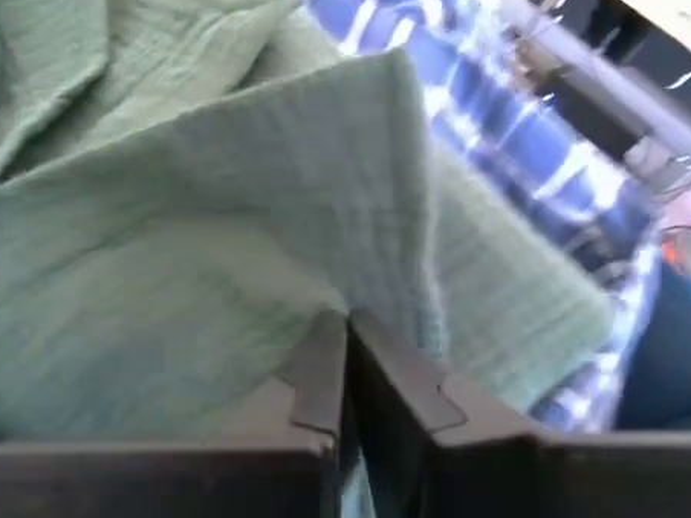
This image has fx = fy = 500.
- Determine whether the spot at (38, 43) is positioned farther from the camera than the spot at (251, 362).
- yes
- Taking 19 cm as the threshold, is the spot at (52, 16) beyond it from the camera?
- no
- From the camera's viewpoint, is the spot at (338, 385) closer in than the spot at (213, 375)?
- yes
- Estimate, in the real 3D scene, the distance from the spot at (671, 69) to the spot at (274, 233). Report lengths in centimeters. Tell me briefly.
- That's roughly 259.8 cm.
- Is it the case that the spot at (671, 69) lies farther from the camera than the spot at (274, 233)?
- yes
